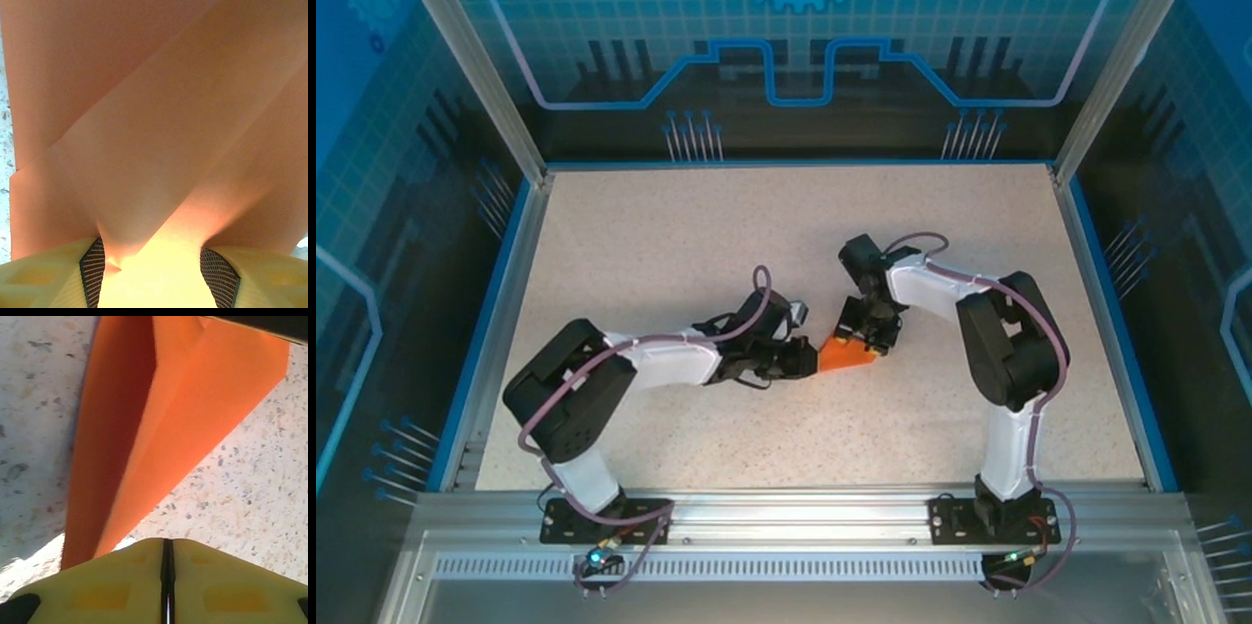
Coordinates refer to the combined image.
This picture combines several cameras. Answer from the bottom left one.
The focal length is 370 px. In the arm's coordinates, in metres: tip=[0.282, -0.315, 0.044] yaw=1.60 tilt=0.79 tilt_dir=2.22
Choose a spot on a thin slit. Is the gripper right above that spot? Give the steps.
Thin slit: pixel (165, 558)
Spot straight below the gripper: (108, 524)
Offset right in the picture ≈ -0.009 m (measured parallel to the ground, though from here the point appears right of the landing spot)
Offset up in the picture ≈ 0.005 m (measured parallel to the ground, though from here the point appears below the landing spot)
Picture right, in the arm's axes = (cos(yaw), sin(yaw)) = (cos(1.60), sin(1.60)) = (-0.029, 1.000)
Picture up, in the arm's axes = (-sin(yaw), cos(yaw)) = (-1.000, -0.029)
Move = offset right × picture right + offset up × picture up = -0.009 × (-0.029, 1.000) + 0.005 × (-1.000, -0.029) = (-0.005, -0.009) m
Goal = tip + move = (0.282, -0.315) + (-0.005, -0.009) = (0.277, -0.324) m
Distance to move = √((-0.005)² + (-0.009)²) = 0.010 m
Lined up (within 0.02 m)? 0.010 < 0.02, so yes
